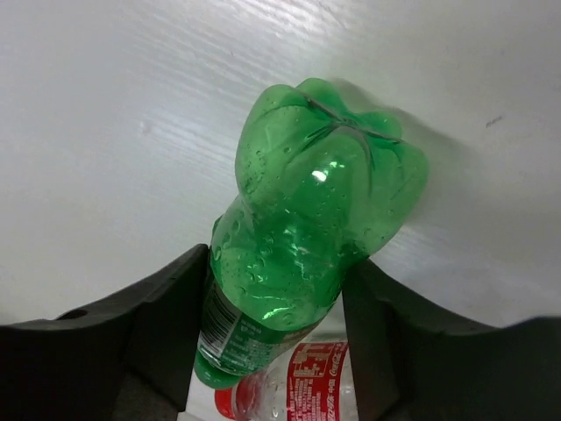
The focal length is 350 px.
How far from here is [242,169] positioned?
109mm

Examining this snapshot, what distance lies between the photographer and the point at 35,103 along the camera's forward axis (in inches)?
7.22

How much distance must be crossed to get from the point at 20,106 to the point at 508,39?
23.4cm

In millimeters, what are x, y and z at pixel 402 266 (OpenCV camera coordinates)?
(55, 28, 166)

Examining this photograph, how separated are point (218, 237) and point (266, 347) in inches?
1.70

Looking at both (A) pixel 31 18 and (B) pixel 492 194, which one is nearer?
(B) pixel 492 194

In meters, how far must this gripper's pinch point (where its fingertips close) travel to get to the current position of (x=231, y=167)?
0.05

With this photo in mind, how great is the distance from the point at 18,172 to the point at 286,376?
19.9cm

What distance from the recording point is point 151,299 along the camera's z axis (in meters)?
0.09

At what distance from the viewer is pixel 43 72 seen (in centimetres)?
17.4

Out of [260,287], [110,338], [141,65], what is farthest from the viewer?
[141,65]

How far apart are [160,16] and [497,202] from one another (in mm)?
163

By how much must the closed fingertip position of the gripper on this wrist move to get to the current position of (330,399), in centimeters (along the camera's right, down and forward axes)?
(2.4, 6.5, 0.2)

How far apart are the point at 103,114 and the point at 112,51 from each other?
3.2 cm

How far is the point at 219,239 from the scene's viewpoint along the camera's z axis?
119 millimetres

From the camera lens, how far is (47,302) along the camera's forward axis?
25.9 cm

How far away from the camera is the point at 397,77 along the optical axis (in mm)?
132

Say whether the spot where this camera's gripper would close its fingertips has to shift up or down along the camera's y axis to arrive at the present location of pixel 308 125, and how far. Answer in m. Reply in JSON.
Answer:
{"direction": "up", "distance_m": 0.043}

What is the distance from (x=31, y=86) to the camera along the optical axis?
0.18 m

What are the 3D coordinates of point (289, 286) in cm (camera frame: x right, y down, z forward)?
(0.0, 2.5, 10.8)

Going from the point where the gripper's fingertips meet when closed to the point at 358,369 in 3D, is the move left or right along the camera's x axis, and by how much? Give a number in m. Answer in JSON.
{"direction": "right", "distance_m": 0.027}

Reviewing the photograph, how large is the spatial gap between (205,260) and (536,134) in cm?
13.3

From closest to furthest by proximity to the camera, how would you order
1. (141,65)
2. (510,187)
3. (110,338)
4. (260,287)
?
(110,338) → (260,287) → (510,187) → (141,65)

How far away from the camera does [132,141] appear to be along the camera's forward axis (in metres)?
0.18

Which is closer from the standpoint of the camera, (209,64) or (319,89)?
(319,89)

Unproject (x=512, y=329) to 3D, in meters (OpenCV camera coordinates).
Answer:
(0.025, 0.014, 0.038)

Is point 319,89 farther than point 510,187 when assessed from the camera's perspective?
No
